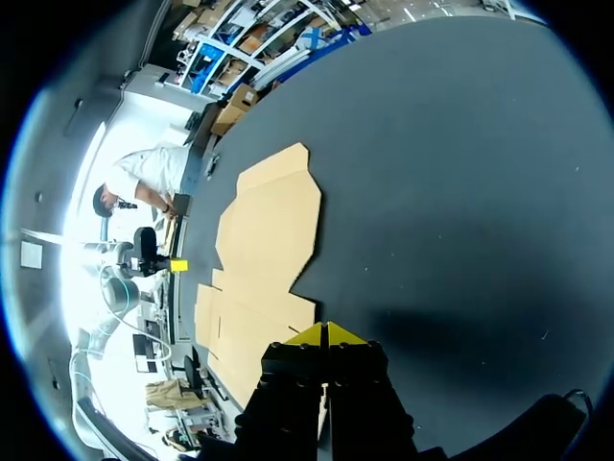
Along the viewing axis, the surface at (173, 252) lies beyond the surface at (251, 192) by 82.2cm.
Along the viewing axis, the surface at (368, 321) lies beyond the surface at (418, 351) by 3.1cm.
Along the viewing axis, the surface at (221, 297) lies beyond the surface at (420, 126) by 18.8cm.
The range from the camera to the surface at (285, 96) is 32.5cm.
